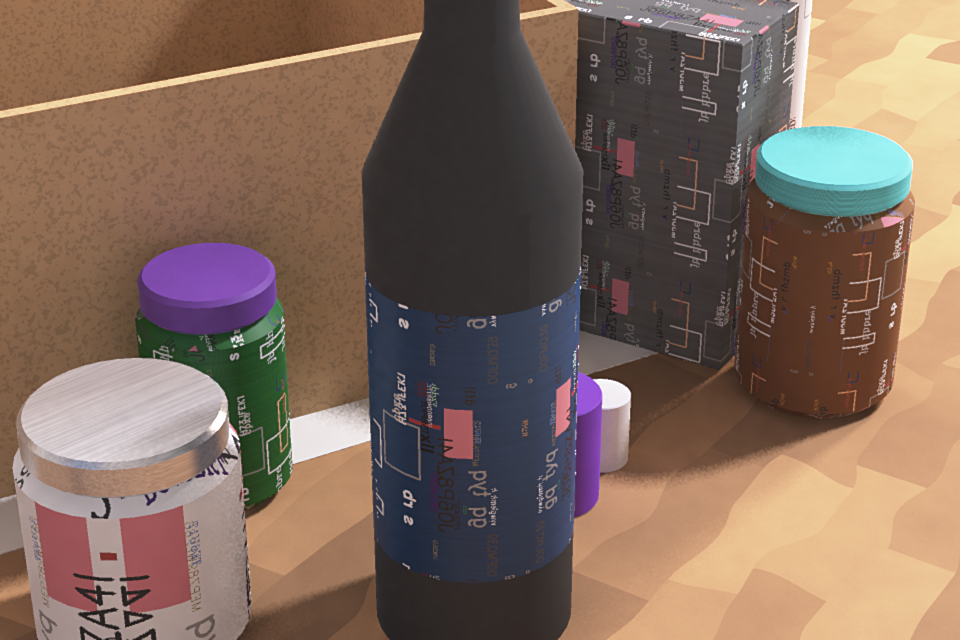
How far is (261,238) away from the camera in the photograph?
2.651 ft

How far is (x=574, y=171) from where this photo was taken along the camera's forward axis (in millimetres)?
636

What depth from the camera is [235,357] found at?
751 mm

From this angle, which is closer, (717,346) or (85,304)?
(85,304)

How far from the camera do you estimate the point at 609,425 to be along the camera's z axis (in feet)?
2.648

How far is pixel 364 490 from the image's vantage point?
31.79 inches

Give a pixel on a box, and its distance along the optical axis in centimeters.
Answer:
[674,162], 85.8 centimeters

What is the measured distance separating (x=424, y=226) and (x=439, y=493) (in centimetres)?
10.4

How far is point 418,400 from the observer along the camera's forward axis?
65.3cm

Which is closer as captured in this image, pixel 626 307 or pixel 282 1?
pixel 626 307

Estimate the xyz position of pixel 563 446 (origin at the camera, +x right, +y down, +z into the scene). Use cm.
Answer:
(3.0, 4.5, 67.7)

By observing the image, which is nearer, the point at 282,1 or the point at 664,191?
the point at 664,191

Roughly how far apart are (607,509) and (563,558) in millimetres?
94

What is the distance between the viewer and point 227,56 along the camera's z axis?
109.2cm

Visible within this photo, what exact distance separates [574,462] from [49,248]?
0.234m

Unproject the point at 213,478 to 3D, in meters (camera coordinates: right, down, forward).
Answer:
(-0.095, 0.056, 0.672)

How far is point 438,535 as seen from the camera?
0.677 metres

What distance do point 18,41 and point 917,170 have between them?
51.3cm
